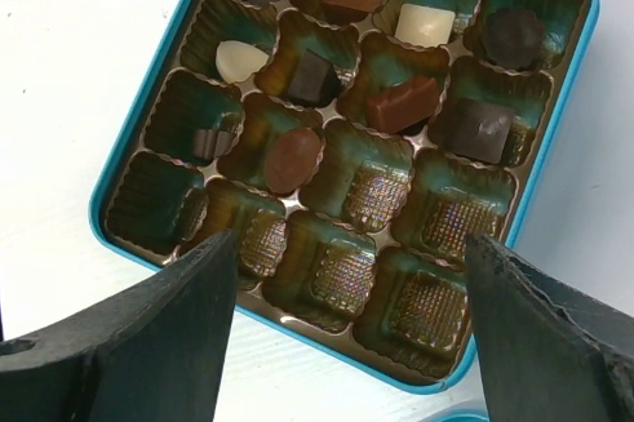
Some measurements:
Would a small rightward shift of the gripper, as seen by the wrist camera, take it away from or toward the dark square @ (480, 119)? toward
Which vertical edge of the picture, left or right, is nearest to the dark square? right
